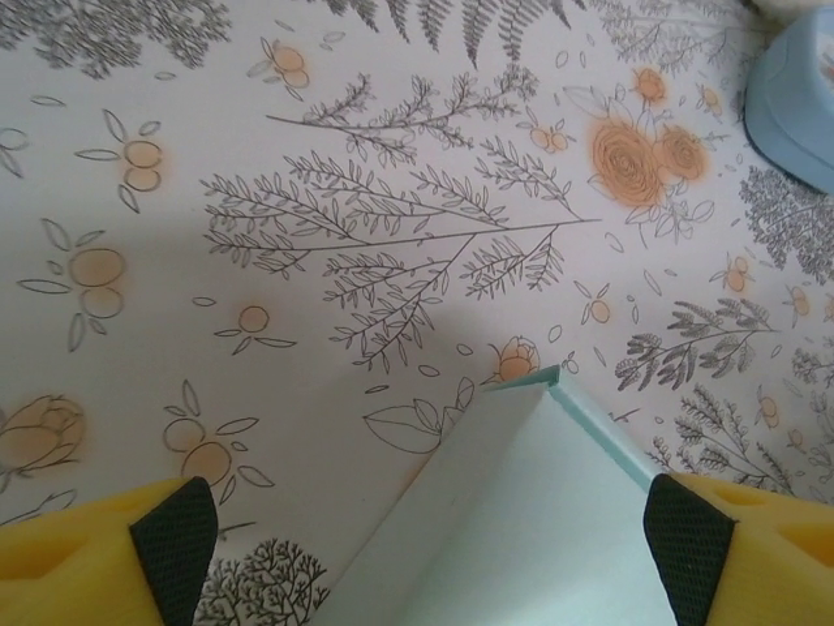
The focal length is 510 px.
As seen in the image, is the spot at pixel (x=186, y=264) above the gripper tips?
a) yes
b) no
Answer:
a
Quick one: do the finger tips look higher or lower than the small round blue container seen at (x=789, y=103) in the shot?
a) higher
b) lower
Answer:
b
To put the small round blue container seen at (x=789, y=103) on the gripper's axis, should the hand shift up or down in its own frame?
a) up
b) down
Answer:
a
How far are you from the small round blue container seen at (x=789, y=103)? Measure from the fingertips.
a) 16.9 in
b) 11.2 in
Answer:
b
